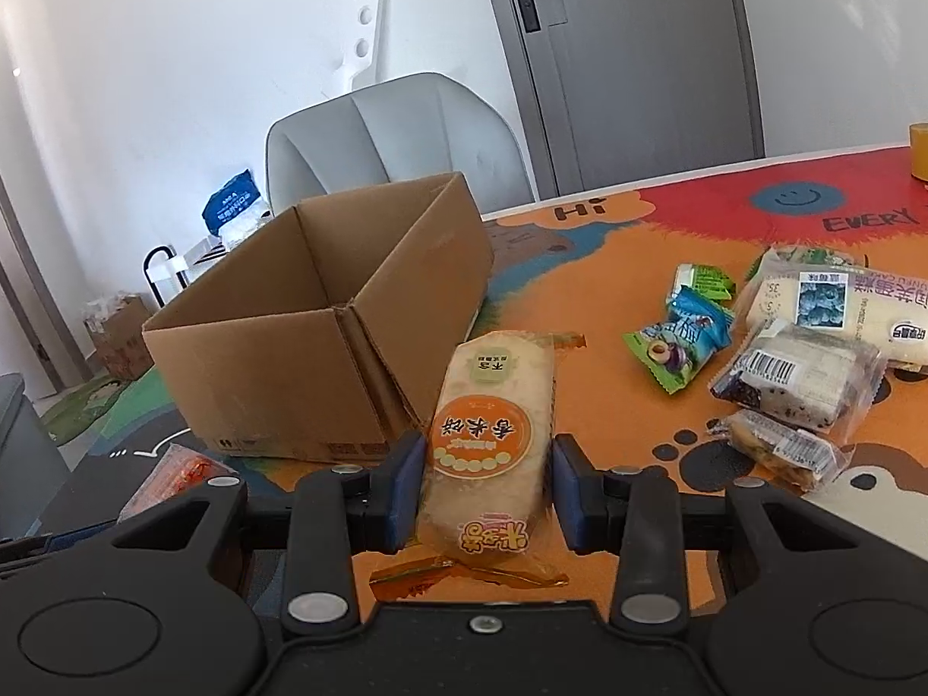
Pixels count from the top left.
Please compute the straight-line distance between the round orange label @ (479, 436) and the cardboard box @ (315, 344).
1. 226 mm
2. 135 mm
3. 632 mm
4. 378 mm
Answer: 2.
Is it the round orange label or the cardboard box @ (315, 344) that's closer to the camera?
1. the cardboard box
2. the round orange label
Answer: 2.
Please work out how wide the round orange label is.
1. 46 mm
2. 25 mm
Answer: 2.
